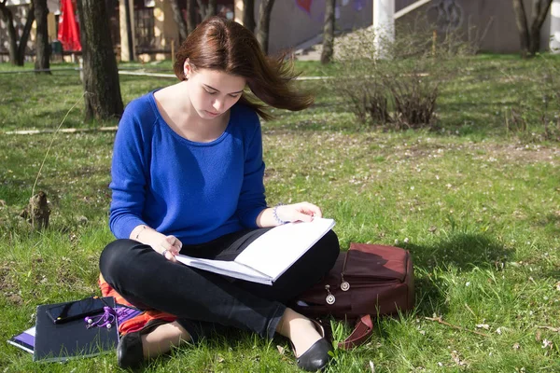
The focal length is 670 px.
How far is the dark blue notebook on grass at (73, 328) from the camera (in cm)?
279.7
